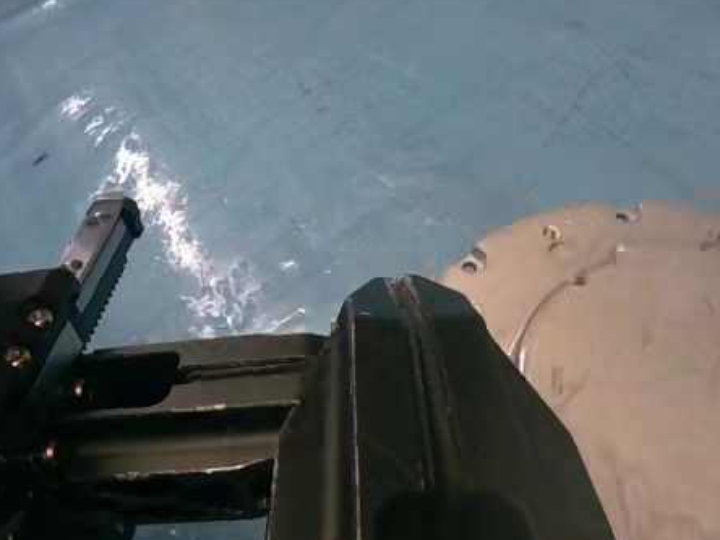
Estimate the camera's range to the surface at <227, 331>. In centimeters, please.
21 cm
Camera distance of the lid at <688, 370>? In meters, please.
0.10 m
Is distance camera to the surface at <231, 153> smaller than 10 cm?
No
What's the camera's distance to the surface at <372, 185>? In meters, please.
0.24 m
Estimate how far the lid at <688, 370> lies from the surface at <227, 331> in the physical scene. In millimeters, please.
141 mm
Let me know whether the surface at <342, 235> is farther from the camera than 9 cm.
Yes
